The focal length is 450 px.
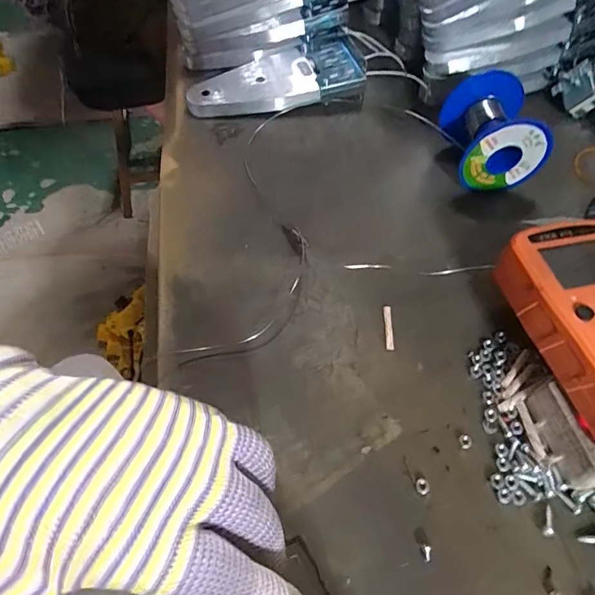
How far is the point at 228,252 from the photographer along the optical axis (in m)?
0.326

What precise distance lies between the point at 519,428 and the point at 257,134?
0.998 feet

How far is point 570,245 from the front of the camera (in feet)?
0.816

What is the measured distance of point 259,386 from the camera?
10.61 inches

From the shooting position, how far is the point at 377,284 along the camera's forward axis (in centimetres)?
29.6

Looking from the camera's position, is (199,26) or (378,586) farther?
(199,26)

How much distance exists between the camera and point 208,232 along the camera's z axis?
0.339 m

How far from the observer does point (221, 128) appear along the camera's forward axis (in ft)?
1.329

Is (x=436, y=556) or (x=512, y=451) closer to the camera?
(x=436, y=556)

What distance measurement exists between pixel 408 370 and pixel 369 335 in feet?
0.106

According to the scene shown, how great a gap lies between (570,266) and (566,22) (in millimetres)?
269

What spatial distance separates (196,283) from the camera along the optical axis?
308 millimetres

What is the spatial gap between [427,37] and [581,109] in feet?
0.506

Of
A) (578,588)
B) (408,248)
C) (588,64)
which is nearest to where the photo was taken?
(578,588)

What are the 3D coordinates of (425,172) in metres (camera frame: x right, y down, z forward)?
(0.109, -0.107, 0.384)

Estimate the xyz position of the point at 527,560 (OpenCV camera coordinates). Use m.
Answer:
(0.113, 0.129, 0.220)

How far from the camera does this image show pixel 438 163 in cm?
38.5

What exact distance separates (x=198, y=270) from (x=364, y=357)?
0.420ft

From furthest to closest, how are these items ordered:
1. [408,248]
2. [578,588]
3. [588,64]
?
[588,64]
[408,248]
[578,588]

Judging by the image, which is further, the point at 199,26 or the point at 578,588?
the point at 199,26

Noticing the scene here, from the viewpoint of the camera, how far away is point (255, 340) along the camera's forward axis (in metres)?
0.280

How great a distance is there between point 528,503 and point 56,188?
1545 mm

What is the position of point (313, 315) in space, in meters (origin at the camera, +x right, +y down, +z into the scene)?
(0.011, 0.011, 0.289)
